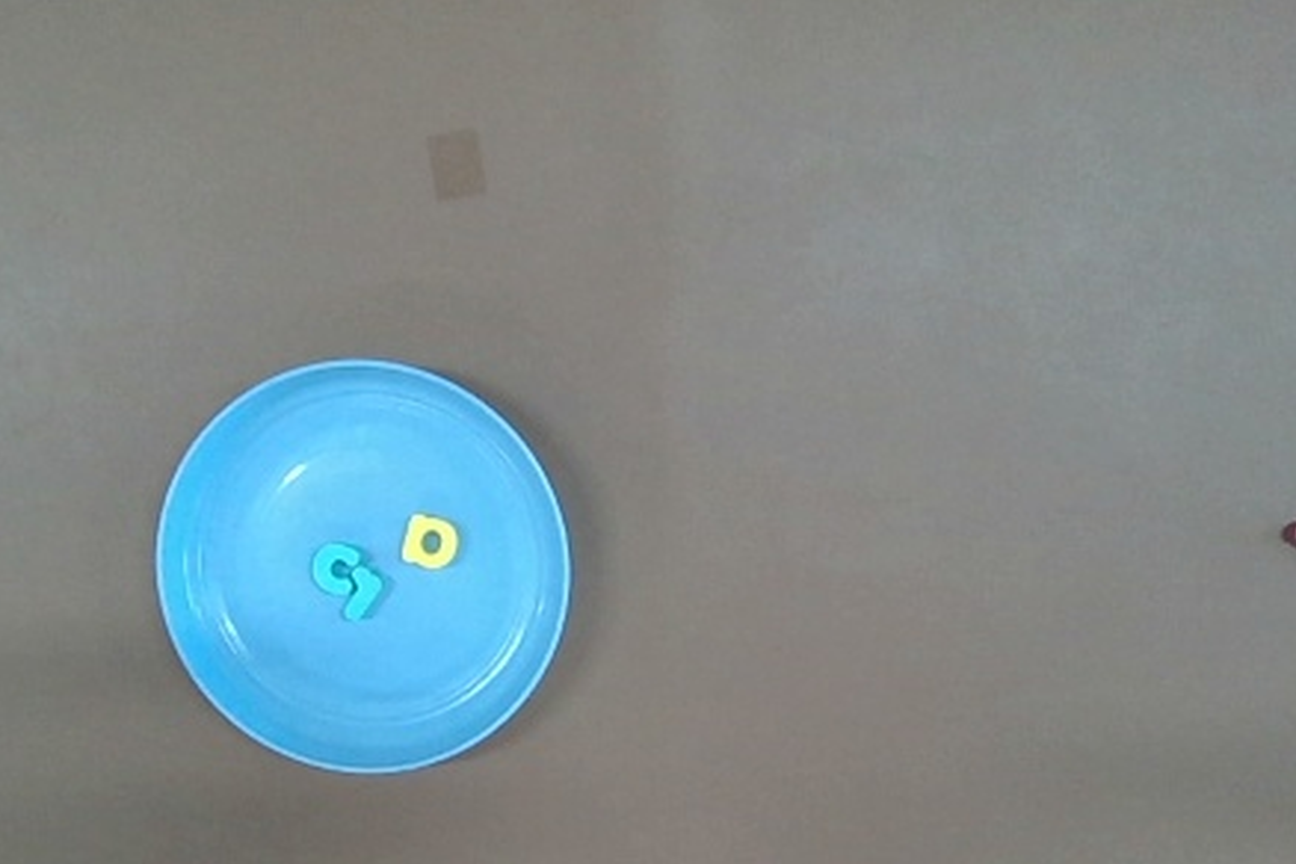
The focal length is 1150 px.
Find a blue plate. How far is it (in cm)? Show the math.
Pixel: (362, 634)
Edge pixels: (158, 566), (569, 566)
Apparent span = 569 - 158 = 411 px
Real span ≈ 19.7 cm
Distance from the camera = focal length * real span / apparent span = 1150 * 19.7 / 411 = 55.1 cm
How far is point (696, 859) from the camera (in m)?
0.589
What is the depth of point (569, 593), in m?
0.568
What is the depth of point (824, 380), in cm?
54.8
